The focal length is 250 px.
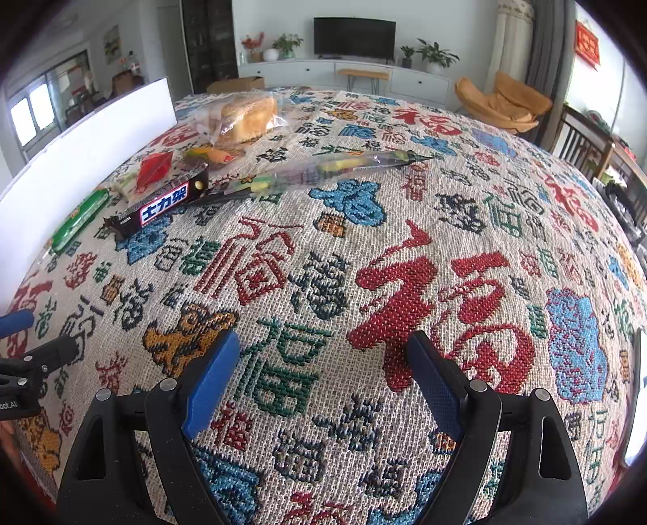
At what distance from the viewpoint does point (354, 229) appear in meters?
0.166

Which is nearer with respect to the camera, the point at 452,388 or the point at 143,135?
the point at 452,388

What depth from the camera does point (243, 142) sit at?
0.250 metres

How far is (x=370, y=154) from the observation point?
195 mm

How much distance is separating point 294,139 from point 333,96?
0.769 ft

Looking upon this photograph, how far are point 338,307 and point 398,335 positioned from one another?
0.034 meters

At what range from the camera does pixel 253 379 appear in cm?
10.4

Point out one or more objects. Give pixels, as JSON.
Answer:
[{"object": "long clear pack", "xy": [332, 170]}]

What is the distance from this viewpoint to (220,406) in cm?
9.5

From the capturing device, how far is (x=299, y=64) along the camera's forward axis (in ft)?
6.559

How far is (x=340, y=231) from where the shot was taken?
16.5 cm

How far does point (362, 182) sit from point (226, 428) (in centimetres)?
19.7

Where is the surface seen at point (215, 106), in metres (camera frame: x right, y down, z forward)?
(-0.121, -0.188, 0.227)

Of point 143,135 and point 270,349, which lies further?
point 143,135

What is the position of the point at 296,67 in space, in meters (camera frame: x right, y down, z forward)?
(-0.253, -2.153, 2.036)

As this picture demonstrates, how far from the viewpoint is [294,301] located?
13.1cm

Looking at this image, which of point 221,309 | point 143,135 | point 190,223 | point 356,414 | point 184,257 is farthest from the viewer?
point 143,135

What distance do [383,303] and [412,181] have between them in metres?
0.126
